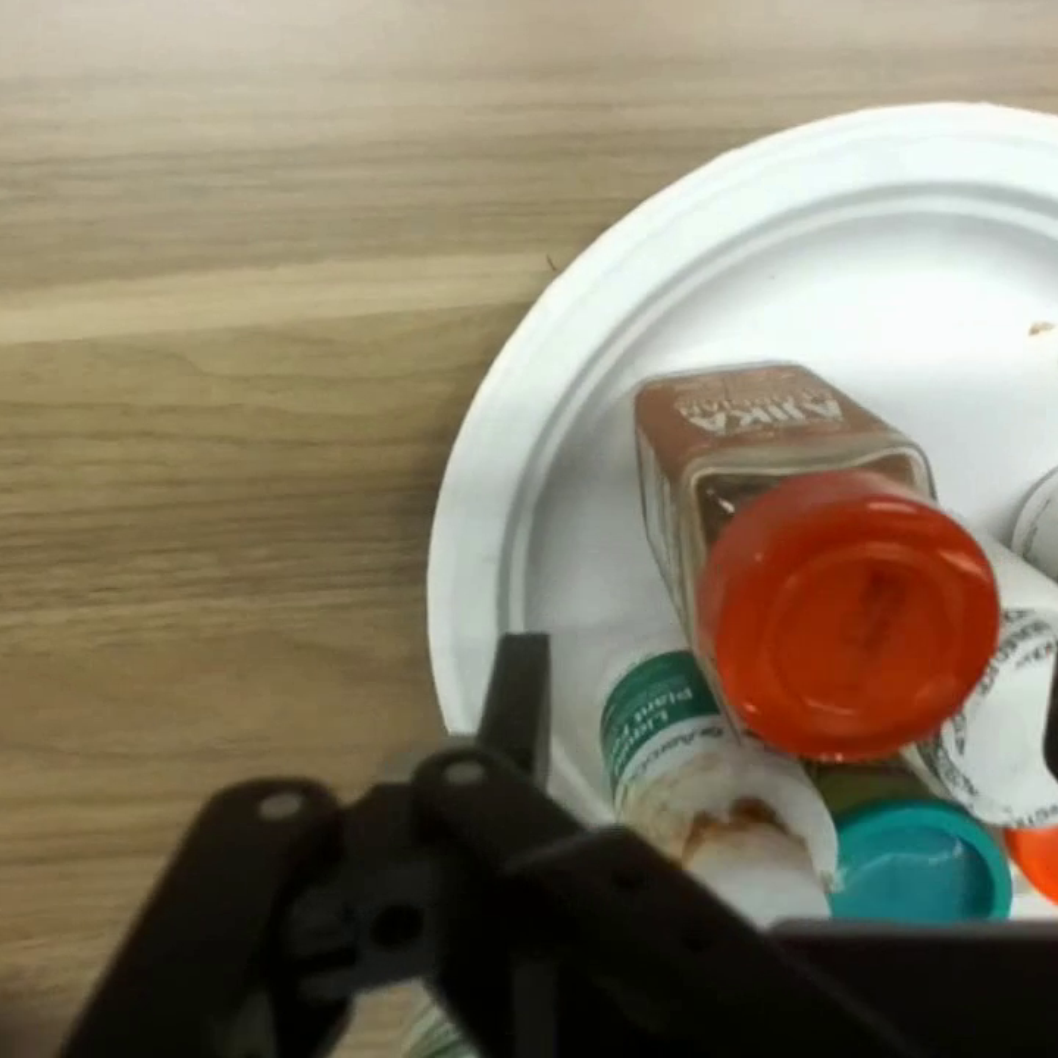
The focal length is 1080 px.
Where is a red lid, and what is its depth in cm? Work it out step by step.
Pixel: (844, 585)
Endpoints: (722, 535), (963, 701)
Span in pixels = √((963 − 722)² + (701 − 535)²) = 293 px
Actual span ≈ 4.4 cm
Depth = focal length × actual span / span in pixels = 1080 × 4.4 / 293 = 16.2 cm
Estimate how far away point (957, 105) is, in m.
0.220
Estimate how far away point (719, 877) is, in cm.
18.9
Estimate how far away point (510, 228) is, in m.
0.241
